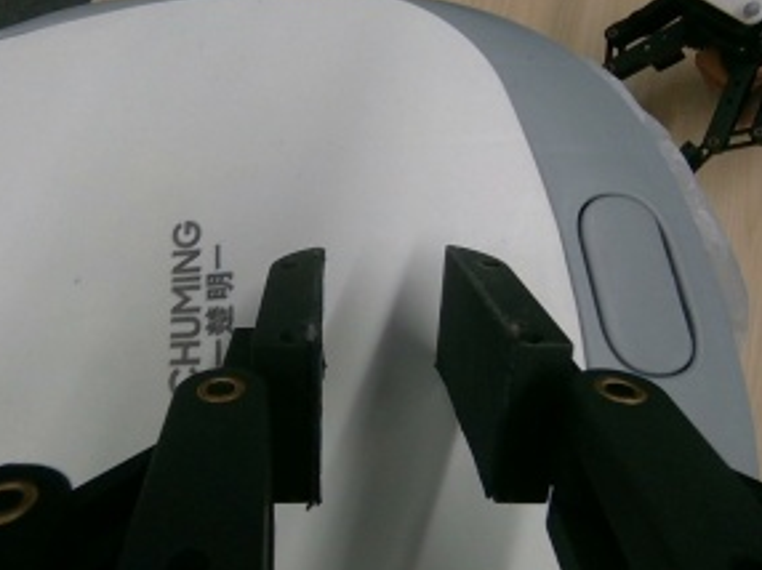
The true length of the oval button, not its pixel size, is 4.1 centimetres.
